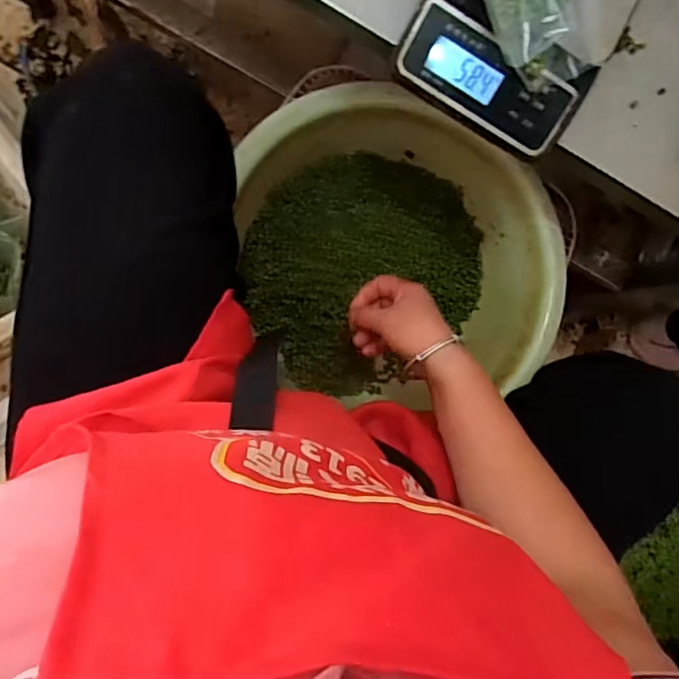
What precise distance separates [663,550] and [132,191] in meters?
0.957

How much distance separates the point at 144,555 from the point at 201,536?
2.3 cm

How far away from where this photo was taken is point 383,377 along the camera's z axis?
0.693 meters

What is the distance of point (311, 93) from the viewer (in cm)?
55.8

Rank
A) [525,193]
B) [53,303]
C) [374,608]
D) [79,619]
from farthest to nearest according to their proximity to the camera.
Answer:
[525,193]
[53,303]
[374,608]
[79,619]

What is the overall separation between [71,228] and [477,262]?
1.573ft

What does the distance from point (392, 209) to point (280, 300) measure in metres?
0.170

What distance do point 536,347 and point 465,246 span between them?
162mm

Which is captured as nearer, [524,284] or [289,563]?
[289,563]

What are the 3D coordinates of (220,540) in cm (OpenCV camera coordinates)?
(-4.5, 7.6, 20.4)

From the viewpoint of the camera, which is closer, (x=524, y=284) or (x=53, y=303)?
(x=53, y=303)

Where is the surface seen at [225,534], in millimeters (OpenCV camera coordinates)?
(-43, 74, 207)

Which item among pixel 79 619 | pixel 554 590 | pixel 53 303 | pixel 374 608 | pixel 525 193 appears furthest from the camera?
pixel 525 193

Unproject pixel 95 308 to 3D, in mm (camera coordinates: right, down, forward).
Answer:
(-185, -23, 411)

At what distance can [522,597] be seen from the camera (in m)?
0.226

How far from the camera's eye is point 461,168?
690mm

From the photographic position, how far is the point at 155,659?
0.519 ft

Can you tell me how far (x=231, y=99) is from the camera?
2.814ft

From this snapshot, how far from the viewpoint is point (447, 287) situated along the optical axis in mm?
682

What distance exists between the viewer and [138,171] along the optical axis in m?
0.400

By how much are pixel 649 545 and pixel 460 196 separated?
2.132 feet

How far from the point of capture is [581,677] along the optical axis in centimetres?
19.1
